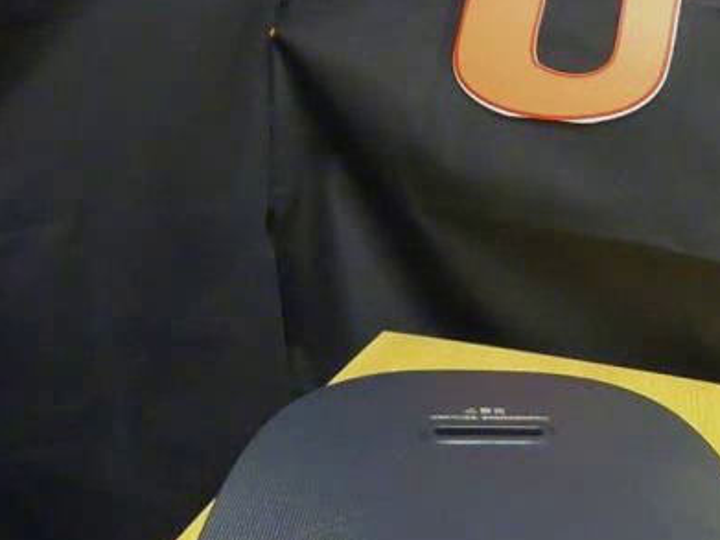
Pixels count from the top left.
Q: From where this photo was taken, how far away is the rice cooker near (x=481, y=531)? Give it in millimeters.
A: Roughly 167 millimeters.
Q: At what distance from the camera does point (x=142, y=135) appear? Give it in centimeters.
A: The camera is 82.4 centimeters from point (x=142, y=135).
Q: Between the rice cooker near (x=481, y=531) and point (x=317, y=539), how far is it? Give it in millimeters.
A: approx 54 millimeters
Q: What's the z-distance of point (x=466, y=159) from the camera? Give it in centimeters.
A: Around 77.6 centimeters.
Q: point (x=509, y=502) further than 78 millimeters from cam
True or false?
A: true
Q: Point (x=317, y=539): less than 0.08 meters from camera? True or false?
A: false
